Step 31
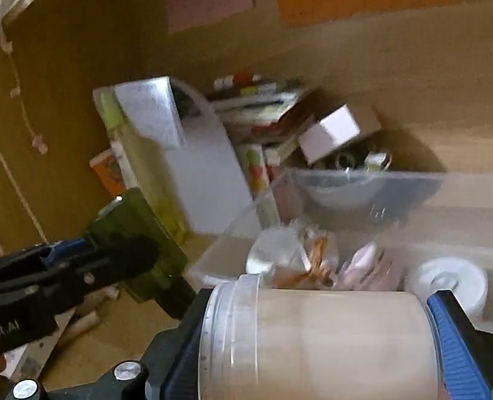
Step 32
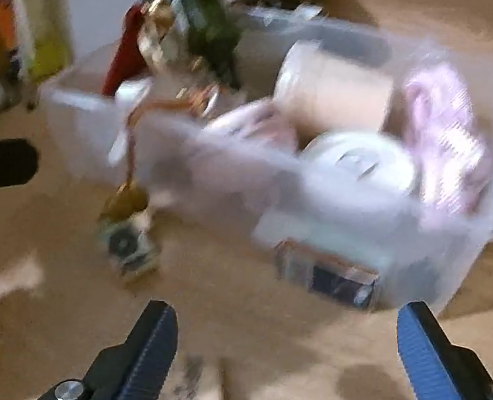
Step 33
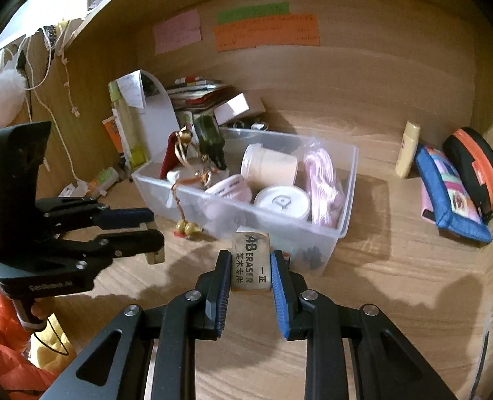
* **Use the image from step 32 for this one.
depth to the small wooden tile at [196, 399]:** 6.0 in
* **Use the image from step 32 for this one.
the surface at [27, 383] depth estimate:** 6.7 in
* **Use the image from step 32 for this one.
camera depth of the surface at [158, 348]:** 3.8 in
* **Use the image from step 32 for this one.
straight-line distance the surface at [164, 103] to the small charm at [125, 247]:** 3.1 in
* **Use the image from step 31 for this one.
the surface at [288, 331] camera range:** 3.8 in
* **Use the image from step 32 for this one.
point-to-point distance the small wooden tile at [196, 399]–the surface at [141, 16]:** 8.1 in
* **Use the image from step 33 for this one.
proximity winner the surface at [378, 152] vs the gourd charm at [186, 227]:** The gourd charm at [186, 227]
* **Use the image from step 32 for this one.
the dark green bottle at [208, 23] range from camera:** 10.6 in
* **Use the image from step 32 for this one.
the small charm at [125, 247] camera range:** 8.5 in
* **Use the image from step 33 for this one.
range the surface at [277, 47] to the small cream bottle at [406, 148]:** 11.3 in
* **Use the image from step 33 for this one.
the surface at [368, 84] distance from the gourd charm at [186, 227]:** 14.4 in
